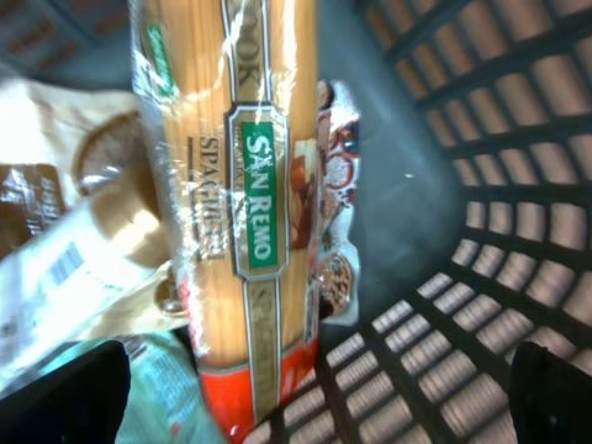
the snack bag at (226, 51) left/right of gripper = left
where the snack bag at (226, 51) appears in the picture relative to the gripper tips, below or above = above
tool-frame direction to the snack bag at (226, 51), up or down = up
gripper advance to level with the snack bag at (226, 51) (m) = 0.069
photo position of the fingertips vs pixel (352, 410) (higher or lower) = higher
